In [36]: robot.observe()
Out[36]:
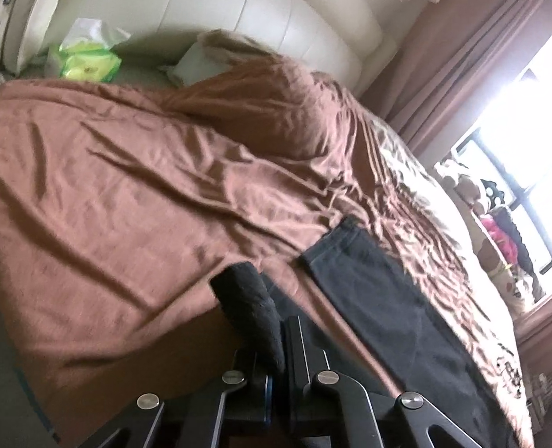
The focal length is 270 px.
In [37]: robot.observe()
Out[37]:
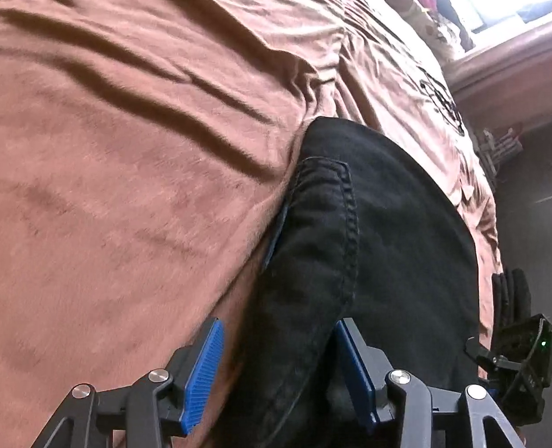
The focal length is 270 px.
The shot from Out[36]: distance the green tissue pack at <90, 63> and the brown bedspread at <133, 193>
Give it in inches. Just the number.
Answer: 11.5
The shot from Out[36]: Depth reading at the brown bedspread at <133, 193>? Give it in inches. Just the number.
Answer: 10.4
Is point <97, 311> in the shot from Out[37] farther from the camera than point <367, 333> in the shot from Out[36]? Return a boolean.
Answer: false
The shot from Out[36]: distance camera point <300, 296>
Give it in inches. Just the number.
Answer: 12.0
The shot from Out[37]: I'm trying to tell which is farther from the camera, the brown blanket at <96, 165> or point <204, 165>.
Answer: point <204, 165>
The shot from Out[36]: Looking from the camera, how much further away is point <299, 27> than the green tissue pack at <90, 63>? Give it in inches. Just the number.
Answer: 18.3
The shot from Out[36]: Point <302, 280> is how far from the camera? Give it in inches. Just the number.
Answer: 12.9
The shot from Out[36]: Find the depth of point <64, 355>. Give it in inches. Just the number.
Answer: 4.7
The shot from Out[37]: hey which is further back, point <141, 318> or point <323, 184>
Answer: point <323, 184>
